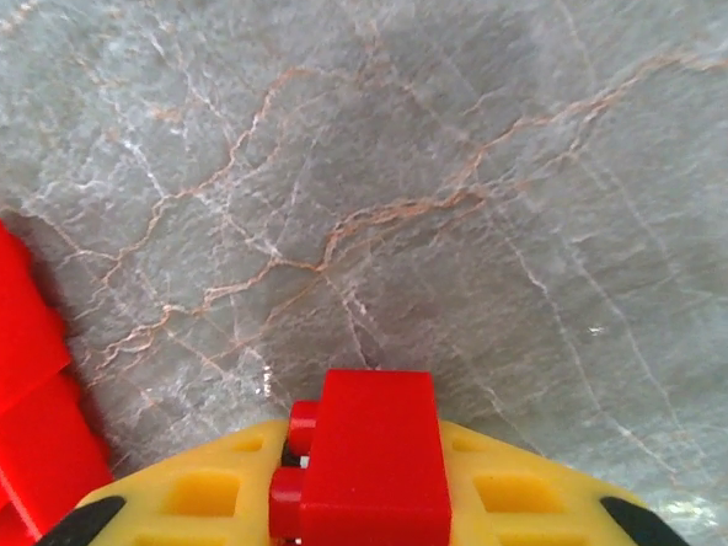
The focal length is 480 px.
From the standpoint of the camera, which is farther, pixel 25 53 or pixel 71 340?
pixel 71 340

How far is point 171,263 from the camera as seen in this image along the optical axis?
92mm

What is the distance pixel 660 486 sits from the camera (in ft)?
0.31

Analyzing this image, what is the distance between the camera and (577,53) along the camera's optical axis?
0.07 m

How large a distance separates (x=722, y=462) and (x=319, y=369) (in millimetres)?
78

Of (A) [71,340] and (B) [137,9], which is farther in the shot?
(A) [71,340]

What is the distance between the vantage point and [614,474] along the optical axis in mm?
94

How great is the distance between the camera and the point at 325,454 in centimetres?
6.9

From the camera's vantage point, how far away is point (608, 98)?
7.2 cm

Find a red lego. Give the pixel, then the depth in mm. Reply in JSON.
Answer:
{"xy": [368, 464], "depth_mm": 67}

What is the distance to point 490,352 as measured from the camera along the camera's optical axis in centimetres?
8.9

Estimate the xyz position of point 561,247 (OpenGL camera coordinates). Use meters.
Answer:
(0.033, 0.004, -0.080)

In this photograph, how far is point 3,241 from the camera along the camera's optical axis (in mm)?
87

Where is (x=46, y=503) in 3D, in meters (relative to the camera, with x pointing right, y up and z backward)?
(-0.059, -0.043, -0.088)

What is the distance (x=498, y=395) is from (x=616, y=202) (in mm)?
41

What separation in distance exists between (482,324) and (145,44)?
0.07 metres

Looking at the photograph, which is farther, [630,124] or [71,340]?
[71,340]

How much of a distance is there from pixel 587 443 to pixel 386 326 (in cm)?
4.5
